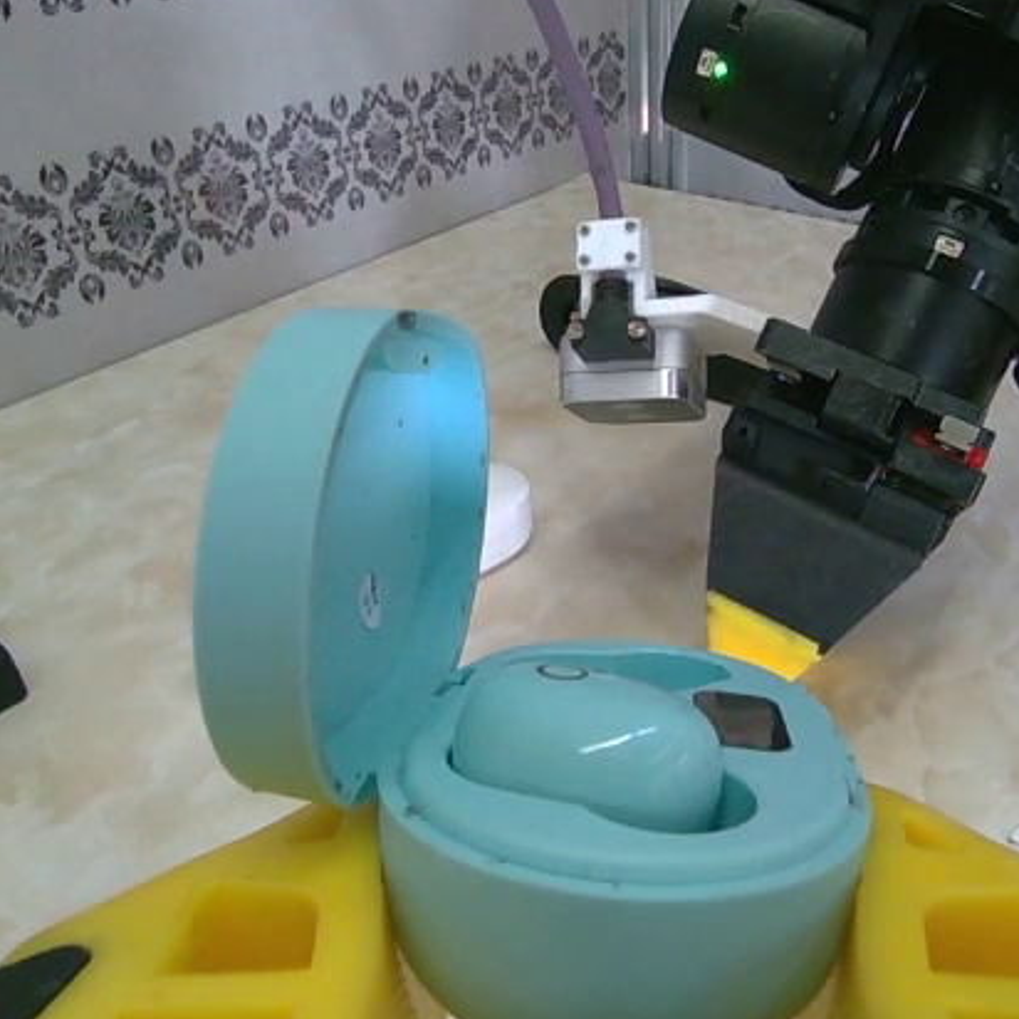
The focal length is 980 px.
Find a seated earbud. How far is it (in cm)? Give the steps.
Pixel: (624, 748)
Opposite edges: (464, 706), (724, 778)
Apparent span = sqrt((724 - 464)^2 + (778 - 706)^2) = 270 px
Physical span: about 2.1 cm
Distance from the camera = focal length * physical span / apparent span = 980 * 2.1 / 270 = 7.6 cm
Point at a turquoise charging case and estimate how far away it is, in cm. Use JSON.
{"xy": [597, 943], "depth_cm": 6.2}
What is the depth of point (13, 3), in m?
0.434
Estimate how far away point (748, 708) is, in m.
0.092
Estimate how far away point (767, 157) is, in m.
0.288
